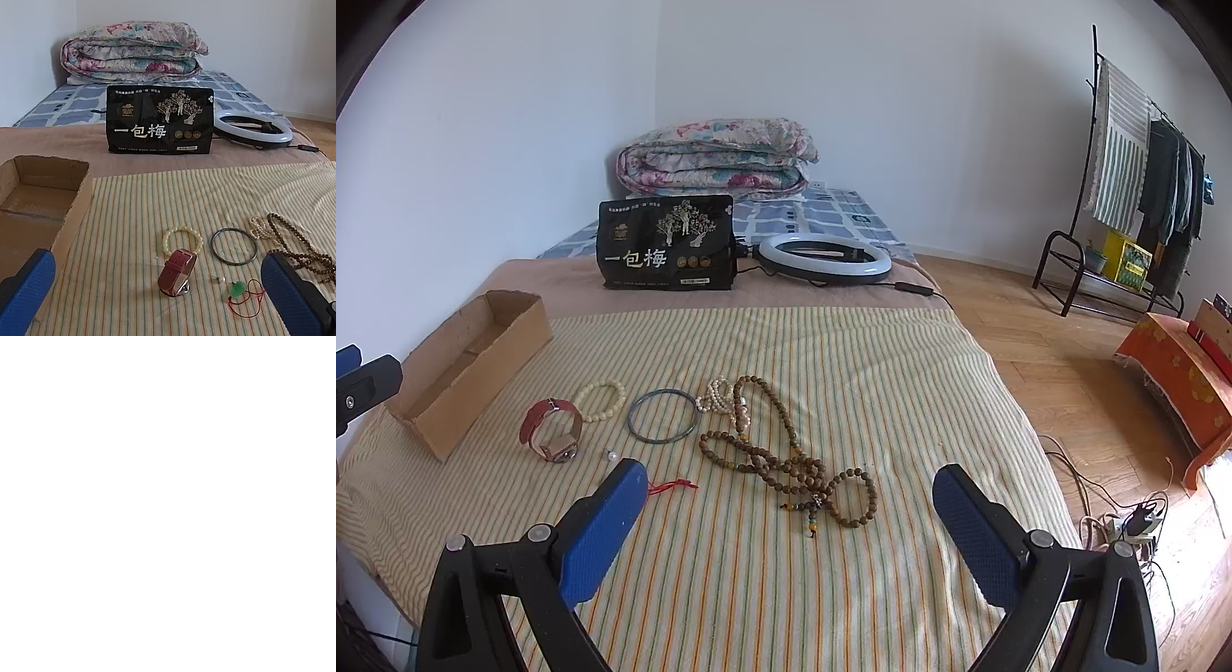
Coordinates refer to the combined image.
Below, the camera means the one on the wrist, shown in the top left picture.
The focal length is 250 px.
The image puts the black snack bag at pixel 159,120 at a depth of 536 mm.
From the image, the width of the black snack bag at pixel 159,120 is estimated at 151 mm.
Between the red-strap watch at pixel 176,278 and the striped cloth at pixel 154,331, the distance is 67 mm.
